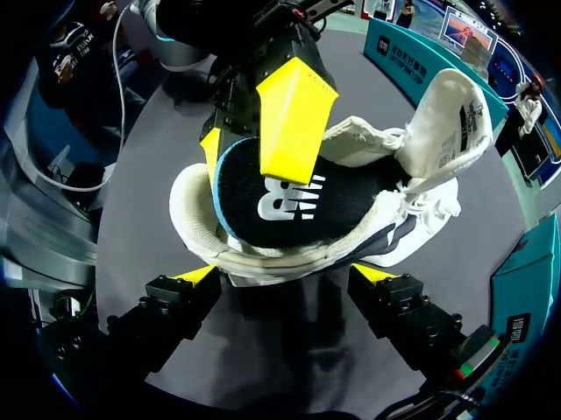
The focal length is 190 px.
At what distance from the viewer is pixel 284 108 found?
0.055 meters

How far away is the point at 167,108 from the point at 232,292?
37.7 centimetres

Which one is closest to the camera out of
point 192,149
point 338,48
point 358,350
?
point 358,350

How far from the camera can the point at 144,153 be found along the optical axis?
0.248m

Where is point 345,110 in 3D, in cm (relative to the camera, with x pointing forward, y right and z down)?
(26.8, 10.1, -15.0)

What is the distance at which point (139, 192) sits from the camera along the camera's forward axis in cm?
21.6

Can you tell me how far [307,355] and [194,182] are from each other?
0.587ft

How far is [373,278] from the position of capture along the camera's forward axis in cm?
9.0

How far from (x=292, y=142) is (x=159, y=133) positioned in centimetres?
32.5

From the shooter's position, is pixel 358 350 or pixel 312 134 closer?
pixel 312 134

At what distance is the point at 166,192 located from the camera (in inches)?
8.37

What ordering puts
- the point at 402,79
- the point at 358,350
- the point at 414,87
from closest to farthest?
the point at 358,350, the point at 414,87, the point at 402,79

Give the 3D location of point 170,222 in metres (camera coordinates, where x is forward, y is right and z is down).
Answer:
(0.195, -0.139, 0.026)

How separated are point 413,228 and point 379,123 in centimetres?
19.9

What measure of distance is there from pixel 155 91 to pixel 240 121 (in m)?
0.487

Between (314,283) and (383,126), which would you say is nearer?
(314,283)

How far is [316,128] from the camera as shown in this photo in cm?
6.4

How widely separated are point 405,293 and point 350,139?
9.2cm

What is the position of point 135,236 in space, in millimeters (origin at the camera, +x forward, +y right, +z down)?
(187, -200, 47)

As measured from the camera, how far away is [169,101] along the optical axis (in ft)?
1.029

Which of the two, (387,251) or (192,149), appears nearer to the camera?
(387,251)

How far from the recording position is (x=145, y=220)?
19.7 centimetres

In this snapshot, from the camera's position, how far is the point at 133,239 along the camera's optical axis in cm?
18.5
